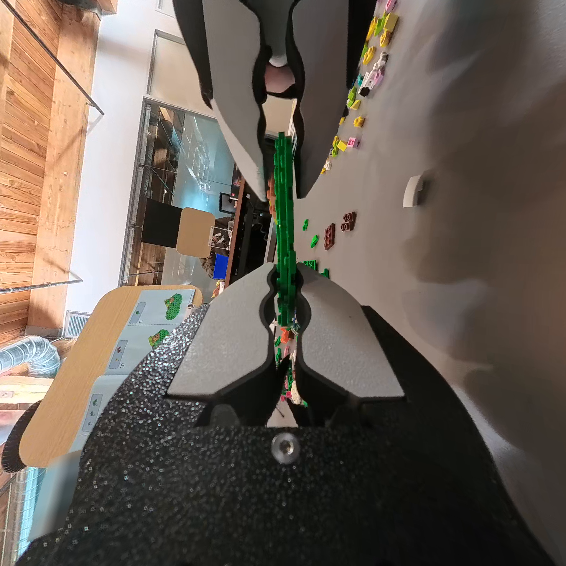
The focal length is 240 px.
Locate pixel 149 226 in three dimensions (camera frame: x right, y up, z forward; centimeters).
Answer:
(-87.7, 37.1, 155.9)

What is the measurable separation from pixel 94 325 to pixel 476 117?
2.112ft

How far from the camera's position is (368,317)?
90 mm

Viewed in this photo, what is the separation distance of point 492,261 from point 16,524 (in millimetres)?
5069

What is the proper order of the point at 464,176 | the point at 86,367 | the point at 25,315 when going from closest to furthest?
the point at 464,176
the point at 86,367
the point at 25,315

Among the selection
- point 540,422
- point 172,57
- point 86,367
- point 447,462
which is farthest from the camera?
point 172,57

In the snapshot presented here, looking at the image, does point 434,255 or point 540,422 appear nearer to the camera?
point 540,422

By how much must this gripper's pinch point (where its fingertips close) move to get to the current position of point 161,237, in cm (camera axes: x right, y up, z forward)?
(-83.1, 29.9, 147.5)

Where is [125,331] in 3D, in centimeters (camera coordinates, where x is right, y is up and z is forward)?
(-32.3, -9.9, 48.6)

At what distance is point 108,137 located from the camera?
3.42 meters

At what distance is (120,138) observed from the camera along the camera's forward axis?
135.96 inches

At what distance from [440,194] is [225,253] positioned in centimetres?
196.6

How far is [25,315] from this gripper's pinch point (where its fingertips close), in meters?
4.74

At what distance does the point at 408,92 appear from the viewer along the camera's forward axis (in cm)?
16.0

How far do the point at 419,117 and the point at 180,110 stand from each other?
4.55 metres

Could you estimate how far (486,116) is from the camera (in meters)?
0.10

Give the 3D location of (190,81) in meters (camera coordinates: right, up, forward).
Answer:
(-1.410, 3.088, 3.634)

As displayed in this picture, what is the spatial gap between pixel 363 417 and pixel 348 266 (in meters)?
0.16

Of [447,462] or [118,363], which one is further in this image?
[118,363]

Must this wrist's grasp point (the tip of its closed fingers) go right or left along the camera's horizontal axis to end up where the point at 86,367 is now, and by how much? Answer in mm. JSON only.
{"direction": "left", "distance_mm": 366}

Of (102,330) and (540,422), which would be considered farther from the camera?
(102,330)

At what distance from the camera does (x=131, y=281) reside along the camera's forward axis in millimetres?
3813

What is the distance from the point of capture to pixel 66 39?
3137 millimetres

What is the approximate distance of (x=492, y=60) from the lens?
104 millimetres

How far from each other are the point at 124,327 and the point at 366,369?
0.56 m

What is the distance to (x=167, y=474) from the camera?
1.80 inches

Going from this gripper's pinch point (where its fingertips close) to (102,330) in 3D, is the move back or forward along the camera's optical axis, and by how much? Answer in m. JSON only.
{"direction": "forward", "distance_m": 0.347}
